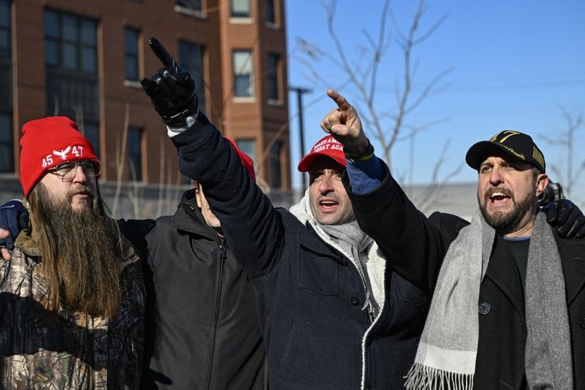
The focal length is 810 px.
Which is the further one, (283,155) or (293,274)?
(283,155)

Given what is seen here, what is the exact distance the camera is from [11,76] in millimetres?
23469

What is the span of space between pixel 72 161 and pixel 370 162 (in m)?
1.51

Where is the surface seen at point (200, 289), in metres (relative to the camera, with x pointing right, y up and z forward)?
(-0.47, -0.48, 4.10)

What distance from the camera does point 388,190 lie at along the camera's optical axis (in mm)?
3619

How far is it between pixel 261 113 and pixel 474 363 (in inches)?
1094

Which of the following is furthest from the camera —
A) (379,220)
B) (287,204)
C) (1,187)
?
(287,204)

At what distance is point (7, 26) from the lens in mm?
23312

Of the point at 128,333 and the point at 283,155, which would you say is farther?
the point at 283,155

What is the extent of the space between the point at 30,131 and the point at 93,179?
1.37 ft

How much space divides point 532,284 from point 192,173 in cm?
174

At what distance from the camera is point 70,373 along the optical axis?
145 inches

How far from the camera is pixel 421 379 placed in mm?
3871

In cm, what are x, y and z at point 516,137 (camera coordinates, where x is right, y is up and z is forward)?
(116, 30, 418)

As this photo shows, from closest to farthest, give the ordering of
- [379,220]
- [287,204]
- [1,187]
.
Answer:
[379,220] < [1,187] < [287,204]

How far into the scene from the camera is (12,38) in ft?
76.9

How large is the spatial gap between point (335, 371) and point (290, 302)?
38 cm

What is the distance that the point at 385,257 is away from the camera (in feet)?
12.9

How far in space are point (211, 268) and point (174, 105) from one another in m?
1.07

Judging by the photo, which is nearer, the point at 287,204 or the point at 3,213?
the point at 3,213

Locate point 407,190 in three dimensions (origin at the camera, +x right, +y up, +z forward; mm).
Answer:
(2002, 74, 14016)

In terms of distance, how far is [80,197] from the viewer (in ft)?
13.2

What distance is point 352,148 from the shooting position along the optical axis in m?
3.46
